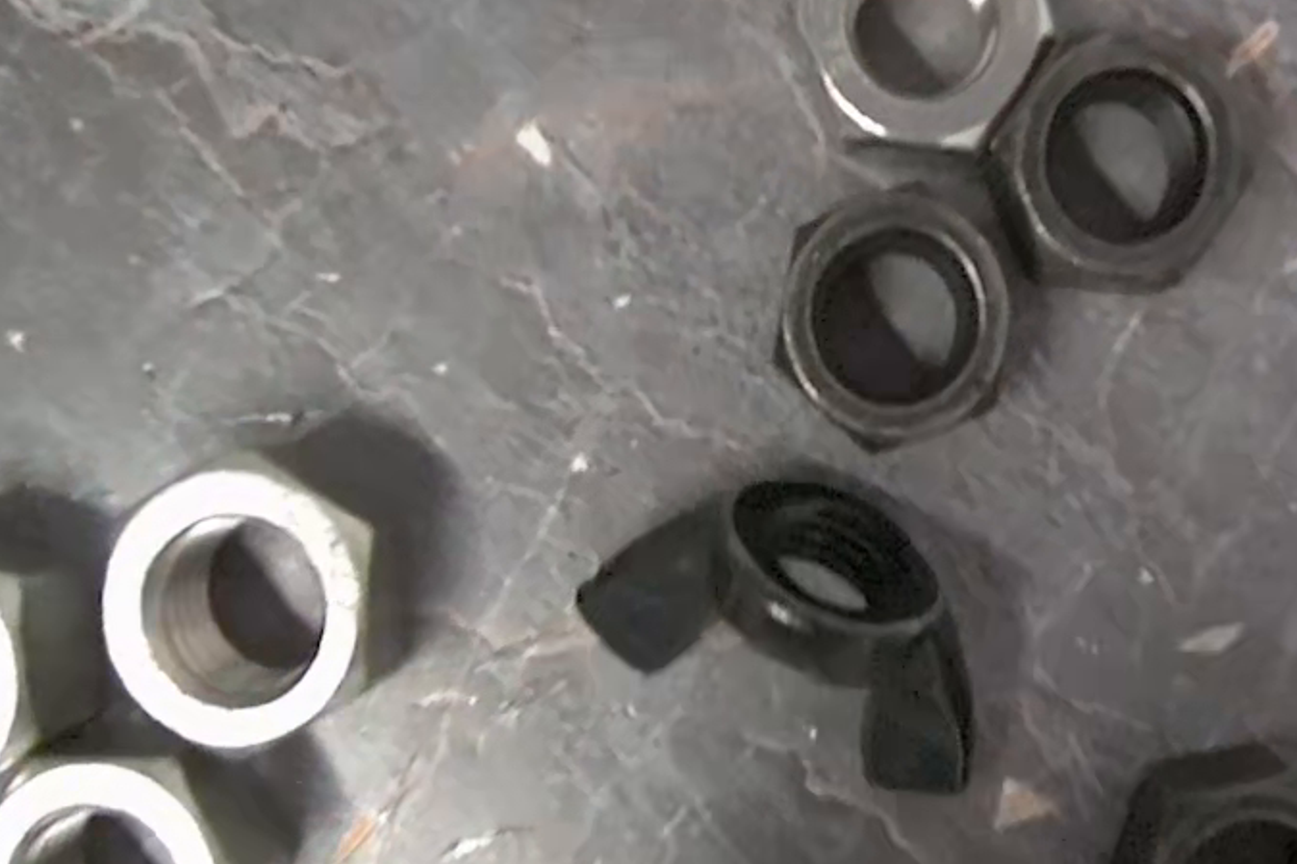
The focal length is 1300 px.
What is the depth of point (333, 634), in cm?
11.5
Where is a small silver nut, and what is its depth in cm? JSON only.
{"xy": [239, 662], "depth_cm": 12.4}
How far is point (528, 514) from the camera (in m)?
0.127
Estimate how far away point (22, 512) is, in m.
0.127
